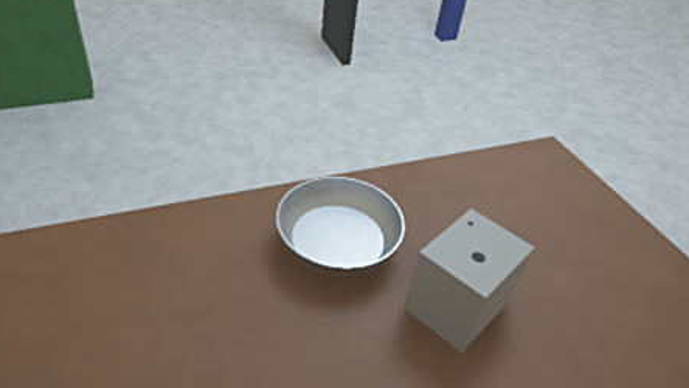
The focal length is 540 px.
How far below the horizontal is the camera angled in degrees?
42 deg
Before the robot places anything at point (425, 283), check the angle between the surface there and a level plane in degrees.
90 deg
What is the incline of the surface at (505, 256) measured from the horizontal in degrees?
0 deg
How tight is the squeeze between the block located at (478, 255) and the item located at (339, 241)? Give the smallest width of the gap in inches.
1.3 inches
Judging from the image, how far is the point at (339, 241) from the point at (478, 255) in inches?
5.4 inches
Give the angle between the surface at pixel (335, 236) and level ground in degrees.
0 deg
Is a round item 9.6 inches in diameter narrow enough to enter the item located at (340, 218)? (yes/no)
no
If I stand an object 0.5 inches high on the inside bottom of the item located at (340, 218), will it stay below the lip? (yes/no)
yes
